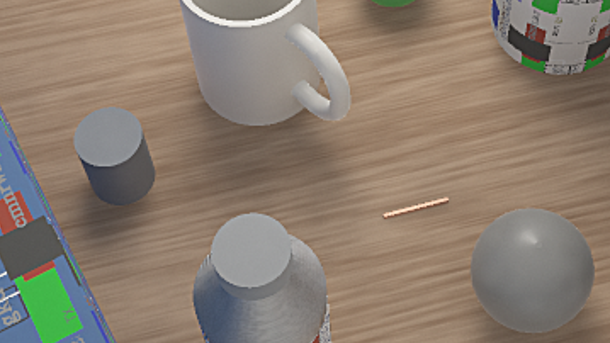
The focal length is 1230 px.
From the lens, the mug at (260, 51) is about 58 centimeters away.
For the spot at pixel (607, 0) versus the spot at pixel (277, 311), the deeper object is the spot at pixel (607, 0).
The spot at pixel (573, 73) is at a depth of 65 centimeters.
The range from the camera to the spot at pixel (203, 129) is 64 centimeters.
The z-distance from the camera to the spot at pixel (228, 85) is 61 centimeters.
